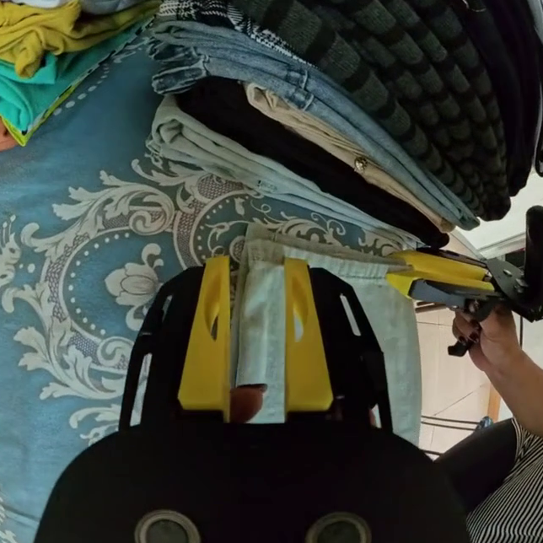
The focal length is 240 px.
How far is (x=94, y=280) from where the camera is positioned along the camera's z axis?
135mm

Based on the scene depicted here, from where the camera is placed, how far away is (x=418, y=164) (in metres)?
0.165

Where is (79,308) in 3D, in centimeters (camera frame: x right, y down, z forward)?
(-12.9, 2.5, 12.6)

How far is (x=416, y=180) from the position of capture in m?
0.184

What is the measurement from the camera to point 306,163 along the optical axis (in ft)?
0.603

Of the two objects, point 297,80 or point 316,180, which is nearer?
point 297,80

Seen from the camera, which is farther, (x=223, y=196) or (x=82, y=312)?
(x=223, y=196)

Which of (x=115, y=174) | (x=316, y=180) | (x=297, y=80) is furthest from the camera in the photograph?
(x=316, y=180)

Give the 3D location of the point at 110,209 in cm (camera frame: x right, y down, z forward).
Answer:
(-12.1, -4.7, 14.9)

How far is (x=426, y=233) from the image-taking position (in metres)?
0.274

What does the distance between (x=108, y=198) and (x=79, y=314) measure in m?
0.089

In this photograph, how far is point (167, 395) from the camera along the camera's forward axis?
0.198 feet

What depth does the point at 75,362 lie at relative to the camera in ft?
0.382

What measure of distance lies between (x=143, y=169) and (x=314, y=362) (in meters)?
0.190

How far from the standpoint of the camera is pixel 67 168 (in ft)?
0.444

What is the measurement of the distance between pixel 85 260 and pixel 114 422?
11.5 cm

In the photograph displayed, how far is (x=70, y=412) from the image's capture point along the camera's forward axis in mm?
105

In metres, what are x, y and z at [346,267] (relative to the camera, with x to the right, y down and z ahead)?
(0.077, -0.004, 0.237)

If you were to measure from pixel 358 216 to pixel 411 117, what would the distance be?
0.133 m

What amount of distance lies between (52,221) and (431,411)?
188.5 cm

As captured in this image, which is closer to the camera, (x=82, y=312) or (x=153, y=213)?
(x=82, y=312)

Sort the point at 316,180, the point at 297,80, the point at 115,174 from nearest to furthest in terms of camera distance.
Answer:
the point at 297,80 → the point at 115,174 → the point at 316,180

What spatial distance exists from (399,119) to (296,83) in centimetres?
6.7
